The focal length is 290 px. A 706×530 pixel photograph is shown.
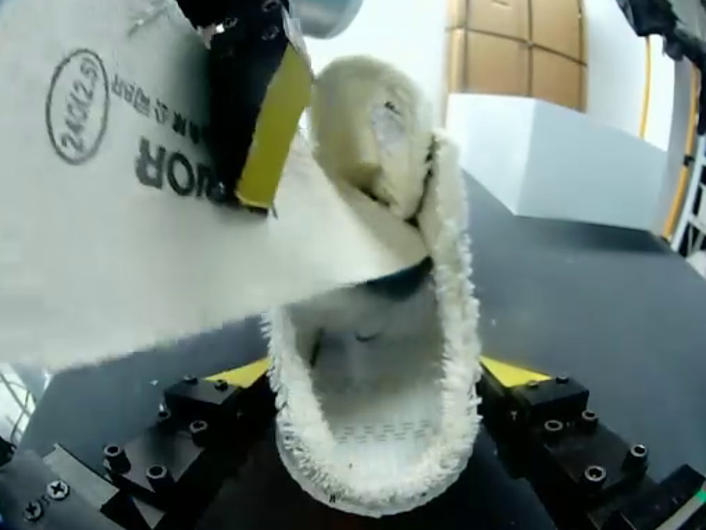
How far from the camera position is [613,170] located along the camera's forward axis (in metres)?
0.262

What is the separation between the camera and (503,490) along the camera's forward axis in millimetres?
78

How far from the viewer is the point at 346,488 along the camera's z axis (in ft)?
0.226

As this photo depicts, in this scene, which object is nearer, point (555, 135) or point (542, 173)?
point (555, 135)

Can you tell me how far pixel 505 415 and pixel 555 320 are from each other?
0.119 m

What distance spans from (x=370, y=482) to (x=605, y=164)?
0.418m

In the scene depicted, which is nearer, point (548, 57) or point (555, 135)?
point (555, 135)

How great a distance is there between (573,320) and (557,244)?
12.7 cm

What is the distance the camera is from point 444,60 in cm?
114.5

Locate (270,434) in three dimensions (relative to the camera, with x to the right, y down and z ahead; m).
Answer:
(-0.033, 0.064, 0.096)

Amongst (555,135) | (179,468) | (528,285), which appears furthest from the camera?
(555,135)

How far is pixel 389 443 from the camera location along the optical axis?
0.085 m

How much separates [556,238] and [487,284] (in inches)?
5.61

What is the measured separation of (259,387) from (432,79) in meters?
1.532

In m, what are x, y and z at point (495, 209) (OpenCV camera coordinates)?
(0.172, -0.068, 0.326)

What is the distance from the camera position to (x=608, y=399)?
0.100m

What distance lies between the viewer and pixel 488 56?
1.008 meters

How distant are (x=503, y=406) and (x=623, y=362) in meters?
0.126

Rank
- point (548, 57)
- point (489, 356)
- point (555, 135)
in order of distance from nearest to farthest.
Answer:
1. point (489, 356)
2. point (555, 135)
3. point (548, 57)

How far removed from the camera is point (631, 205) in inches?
11.16

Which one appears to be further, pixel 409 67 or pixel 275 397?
pixel 409 67

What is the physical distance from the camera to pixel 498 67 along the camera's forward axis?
102.7 centimetres

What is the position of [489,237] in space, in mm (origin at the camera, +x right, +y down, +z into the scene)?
(131, -27, 262)
